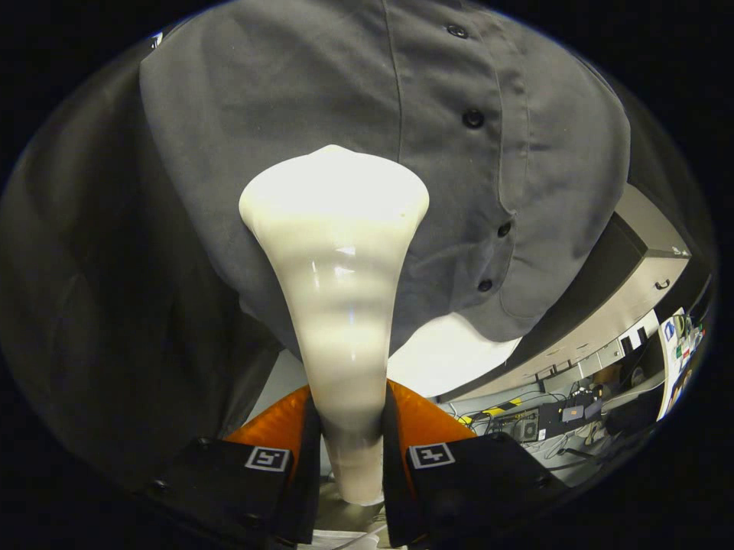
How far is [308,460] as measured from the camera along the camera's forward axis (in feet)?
0.201

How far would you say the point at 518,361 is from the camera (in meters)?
0.507

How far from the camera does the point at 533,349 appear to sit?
45.3 centimetres

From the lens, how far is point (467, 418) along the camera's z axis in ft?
3.207

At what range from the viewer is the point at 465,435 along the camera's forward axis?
2.91 inches

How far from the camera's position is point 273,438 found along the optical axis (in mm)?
73

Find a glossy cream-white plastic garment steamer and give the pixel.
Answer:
[339,291]
